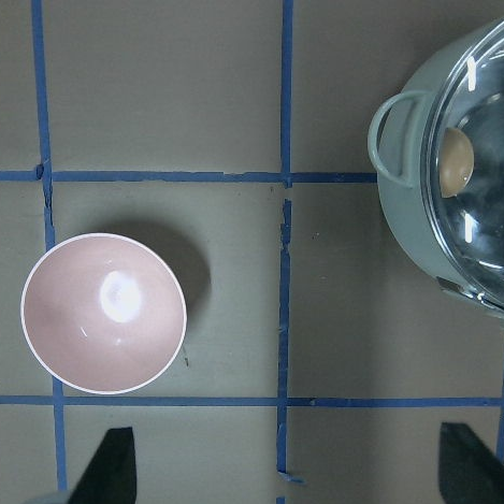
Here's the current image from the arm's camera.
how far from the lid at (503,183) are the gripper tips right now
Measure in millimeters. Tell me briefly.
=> From the end effector fingertips to the lid at (503,183) it is 404mm.
